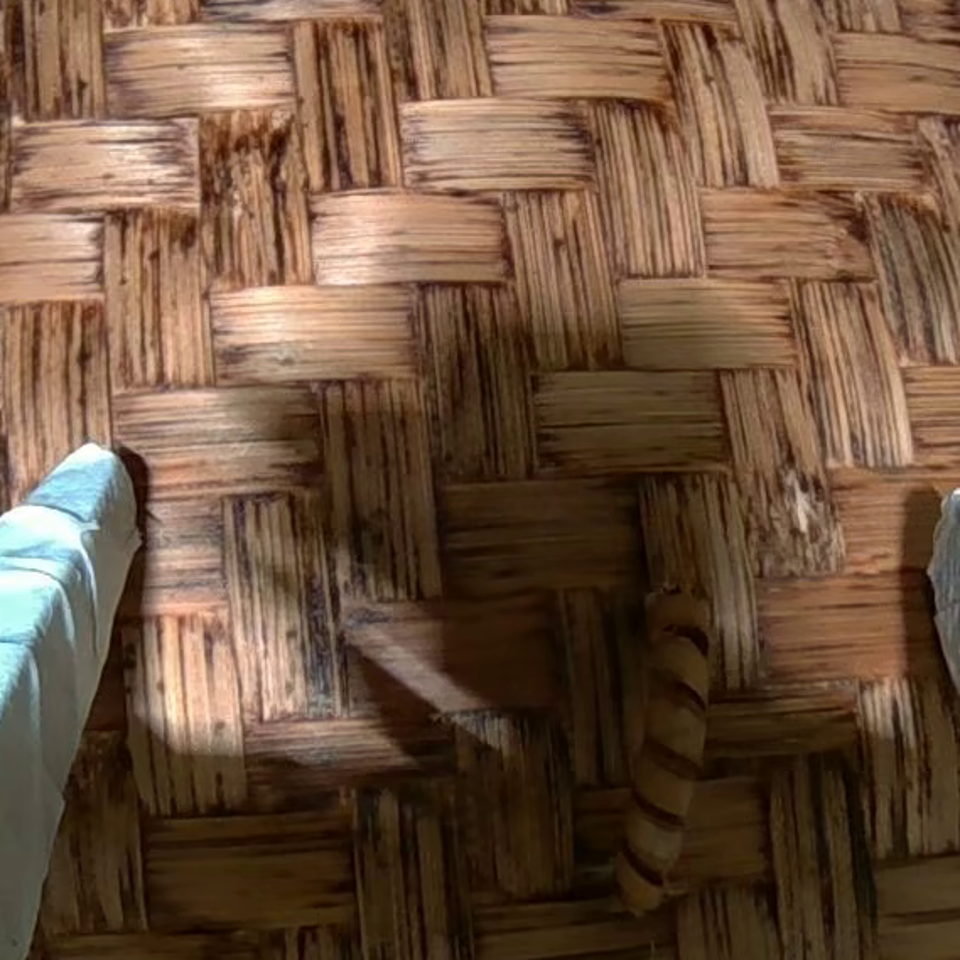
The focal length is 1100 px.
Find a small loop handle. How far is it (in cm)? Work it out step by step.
Location: (667, 744)
Endpoints: (648, 910), (687, 593)
Size in pixels = √((687 - 648)² + (910 - 593)²) = 319 px
Physical size ≈ 3.9 cm
Distance = focal length · physical size / size in pixels = 1100 · 3.9 / 319 = 13.4 cm
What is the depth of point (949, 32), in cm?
15.9
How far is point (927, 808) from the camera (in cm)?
14.0
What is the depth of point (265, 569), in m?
0.132
